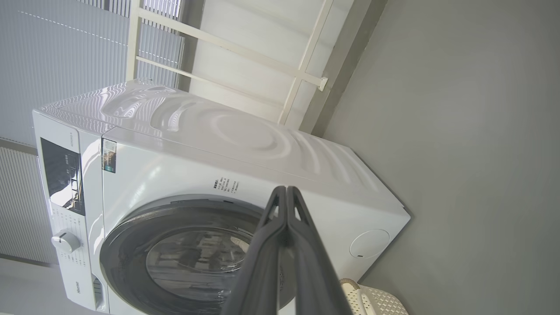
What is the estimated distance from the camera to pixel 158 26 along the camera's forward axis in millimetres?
932

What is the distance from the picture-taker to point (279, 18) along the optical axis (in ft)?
3.223

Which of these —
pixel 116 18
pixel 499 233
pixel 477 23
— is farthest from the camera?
pixel 116 18

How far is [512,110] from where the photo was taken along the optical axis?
1.184 ft

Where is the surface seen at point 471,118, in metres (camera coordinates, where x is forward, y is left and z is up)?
(0.426, -0.400, 0.075)

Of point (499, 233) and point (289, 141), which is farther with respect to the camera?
point (289, 141)

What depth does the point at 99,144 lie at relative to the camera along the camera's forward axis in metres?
0.339

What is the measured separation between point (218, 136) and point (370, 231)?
1.349 feet

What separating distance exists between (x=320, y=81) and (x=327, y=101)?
4.07 inches

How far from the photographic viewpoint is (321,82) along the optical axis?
1028 millimetres

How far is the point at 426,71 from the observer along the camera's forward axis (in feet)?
1.849

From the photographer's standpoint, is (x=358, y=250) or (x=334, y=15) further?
(x=334, y=15)

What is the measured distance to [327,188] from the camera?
1.506 feet

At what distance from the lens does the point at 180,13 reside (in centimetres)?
91.1

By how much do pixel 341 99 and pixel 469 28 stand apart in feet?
1.777

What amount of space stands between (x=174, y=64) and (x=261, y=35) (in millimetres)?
439

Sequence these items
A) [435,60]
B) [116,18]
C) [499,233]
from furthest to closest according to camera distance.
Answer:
[116,18] > [435,60] > [499,233]

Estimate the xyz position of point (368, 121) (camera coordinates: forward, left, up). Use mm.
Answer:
(755, -319, 119)

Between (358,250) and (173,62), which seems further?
(173,62)

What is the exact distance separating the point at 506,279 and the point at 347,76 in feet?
2.828

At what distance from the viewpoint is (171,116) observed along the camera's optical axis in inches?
17.97

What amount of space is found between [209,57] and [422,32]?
863mm

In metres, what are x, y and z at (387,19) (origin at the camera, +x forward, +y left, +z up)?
(0.774, -0.406, 0.502)
